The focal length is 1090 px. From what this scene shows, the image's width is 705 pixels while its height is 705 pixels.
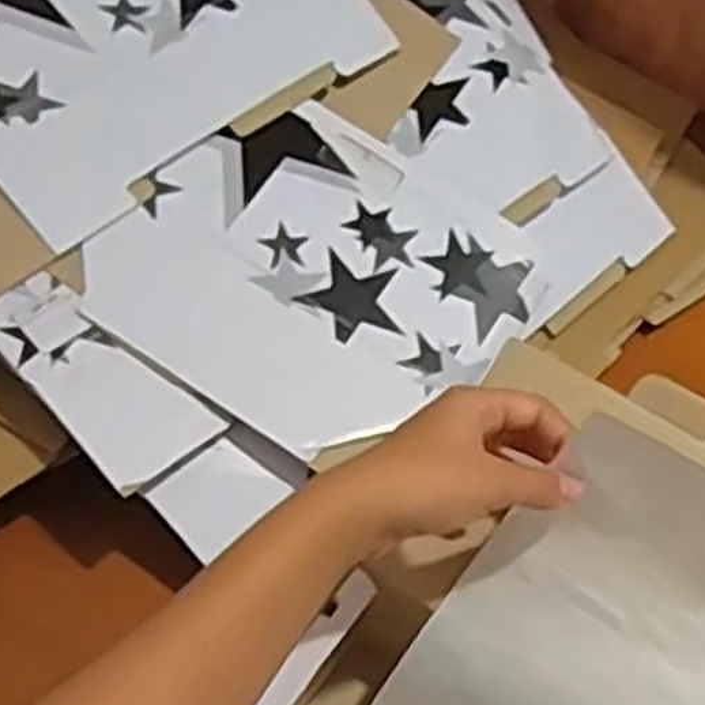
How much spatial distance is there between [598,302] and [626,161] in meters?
0.11

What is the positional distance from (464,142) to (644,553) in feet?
1.11

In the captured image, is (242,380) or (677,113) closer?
(242,380)

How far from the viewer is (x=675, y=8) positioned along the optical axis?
840 millimetres

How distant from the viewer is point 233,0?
0.73m

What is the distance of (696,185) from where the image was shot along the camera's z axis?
2.708 feet

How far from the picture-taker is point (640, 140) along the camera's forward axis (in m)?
0.82

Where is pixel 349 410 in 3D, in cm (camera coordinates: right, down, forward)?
(-0.2, 3.4, 62.4)

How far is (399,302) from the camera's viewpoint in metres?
0.66

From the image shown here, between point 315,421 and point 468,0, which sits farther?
point 468,0

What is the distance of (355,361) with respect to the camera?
0.64 meters

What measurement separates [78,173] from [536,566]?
0.35 metres

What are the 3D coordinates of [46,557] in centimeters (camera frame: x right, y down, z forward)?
(-18.6, 12.5, 65.7)

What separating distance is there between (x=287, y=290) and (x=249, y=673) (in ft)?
0.95

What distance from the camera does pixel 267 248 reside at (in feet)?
2.16

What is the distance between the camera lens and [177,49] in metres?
0.71

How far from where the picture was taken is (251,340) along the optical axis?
0.64m

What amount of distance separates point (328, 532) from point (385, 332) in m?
0.24

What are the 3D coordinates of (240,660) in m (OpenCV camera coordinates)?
(-0.043, 0.116, 0.399)

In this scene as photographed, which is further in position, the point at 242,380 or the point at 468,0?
the point at 468,0

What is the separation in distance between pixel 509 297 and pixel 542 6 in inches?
13.44
